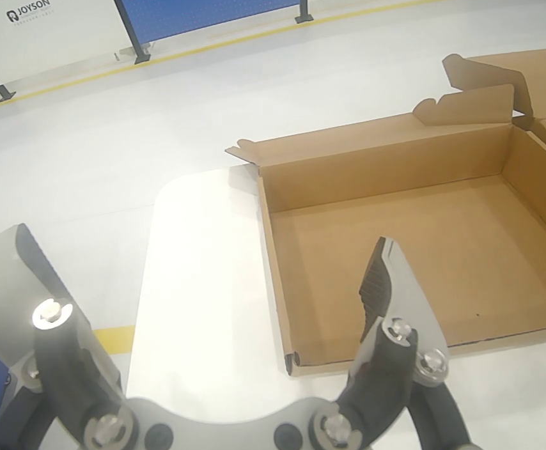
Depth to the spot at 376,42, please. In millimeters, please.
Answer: Maybe 2267 millimeters.
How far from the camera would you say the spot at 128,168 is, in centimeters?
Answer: I'd estimate 168.6 centimeters.
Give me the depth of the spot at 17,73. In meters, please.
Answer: About 2.620 meters from the camera.
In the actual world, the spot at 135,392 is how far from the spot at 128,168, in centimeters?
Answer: roughly 164.0 centimeters
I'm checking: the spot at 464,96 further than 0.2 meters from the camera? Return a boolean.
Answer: True
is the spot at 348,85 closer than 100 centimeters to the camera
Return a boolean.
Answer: False
